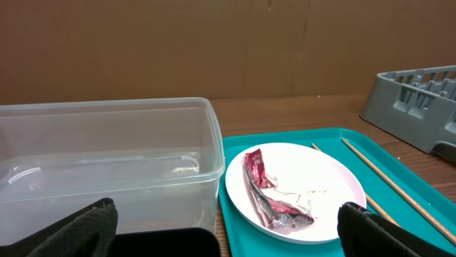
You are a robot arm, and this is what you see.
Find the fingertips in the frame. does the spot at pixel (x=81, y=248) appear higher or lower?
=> Lower.
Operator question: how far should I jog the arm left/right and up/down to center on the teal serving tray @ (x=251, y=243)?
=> 0.027 meters to the right, 0.160 meters down.
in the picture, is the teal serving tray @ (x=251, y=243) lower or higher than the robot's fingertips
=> Lower.
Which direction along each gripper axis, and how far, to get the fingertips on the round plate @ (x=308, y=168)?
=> 0.128 meters to the right, 0.145 meters down, 0.234 meters forward.
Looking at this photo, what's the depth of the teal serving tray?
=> ~0.263 meters.
